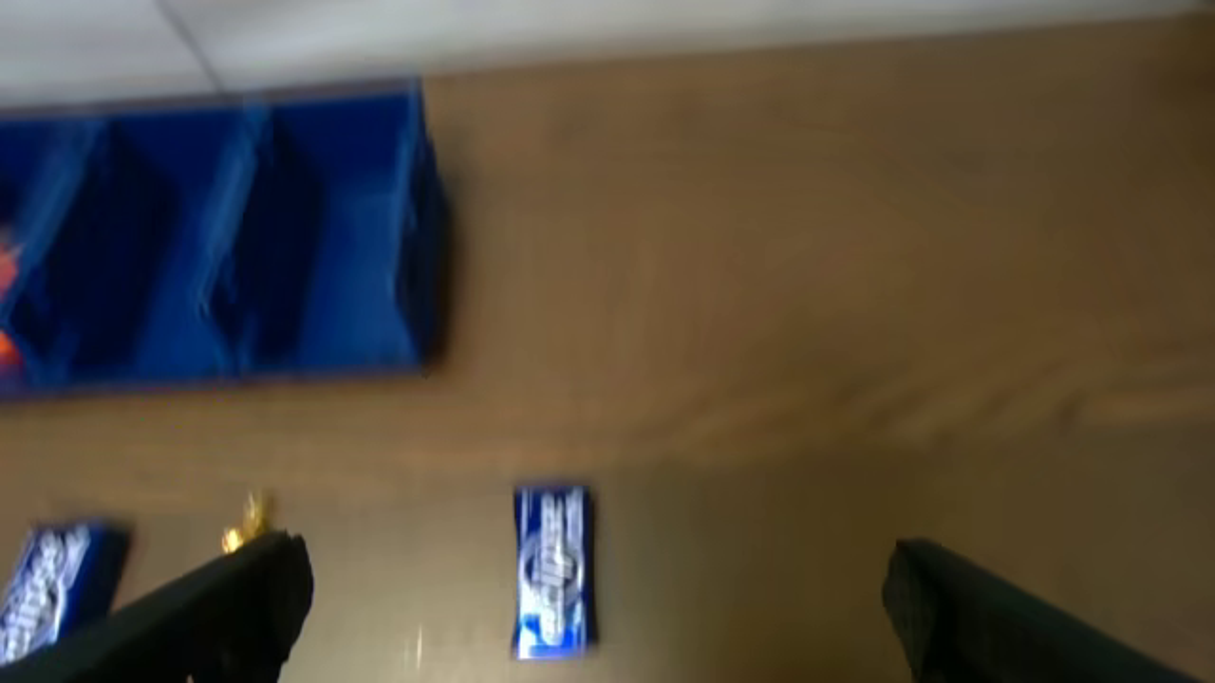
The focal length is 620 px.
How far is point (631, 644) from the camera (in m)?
0.299
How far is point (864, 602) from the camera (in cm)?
30.5
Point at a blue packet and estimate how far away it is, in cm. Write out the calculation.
Location: (555, 615)
Edge pixels: (519, 572), (589, 572)
Apparent span = 589 − 519 = 70 px
Real span ≈ 3.3 cm
Distance = focal length × real span / apparent span = 620 × 3.3 / 70 = 29.2 cm
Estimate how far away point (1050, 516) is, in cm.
32.2
